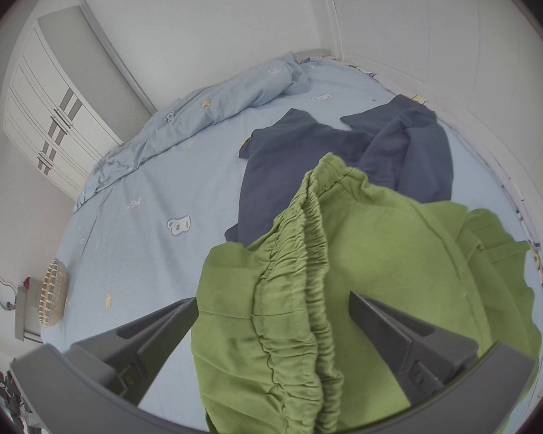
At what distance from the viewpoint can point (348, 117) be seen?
0.257 meters

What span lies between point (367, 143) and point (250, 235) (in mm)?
203

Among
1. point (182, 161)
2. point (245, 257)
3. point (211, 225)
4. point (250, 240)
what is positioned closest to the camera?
point (245, 257)

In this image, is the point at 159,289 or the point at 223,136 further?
the point at 223,136

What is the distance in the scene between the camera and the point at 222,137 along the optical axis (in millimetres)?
357

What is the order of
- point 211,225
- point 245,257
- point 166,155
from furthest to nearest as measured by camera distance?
point 166,155 → point 211,225 → point 245,257

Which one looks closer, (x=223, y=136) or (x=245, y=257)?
(x=245, y=257)

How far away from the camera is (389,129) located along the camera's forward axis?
0.191 meters

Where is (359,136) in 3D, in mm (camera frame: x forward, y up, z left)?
(202, 114, -125)

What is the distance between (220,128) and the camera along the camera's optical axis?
400 mm

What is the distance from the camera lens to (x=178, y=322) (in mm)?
64

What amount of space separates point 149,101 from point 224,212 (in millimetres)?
1716

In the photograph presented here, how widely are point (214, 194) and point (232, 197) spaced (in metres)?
0.038

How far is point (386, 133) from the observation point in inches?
7.51

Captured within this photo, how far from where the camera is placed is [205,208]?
0.242 meters

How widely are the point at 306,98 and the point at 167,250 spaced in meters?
0.451

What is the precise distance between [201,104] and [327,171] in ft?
1.620

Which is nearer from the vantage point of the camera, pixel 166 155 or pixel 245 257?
pixel 245 257

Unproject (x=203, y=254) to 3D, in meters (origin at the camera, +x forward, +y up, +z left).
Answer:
(0.200, -0.048, 0.088)

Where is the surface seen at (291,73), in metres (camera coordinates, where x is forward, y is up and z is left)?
(0.360, 0.396, -0.055)

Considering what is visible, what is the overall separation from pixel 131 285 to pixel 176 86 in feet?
5.259

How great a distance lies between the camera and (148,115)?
1.146 m

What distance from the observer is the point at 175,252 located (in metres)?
0.216
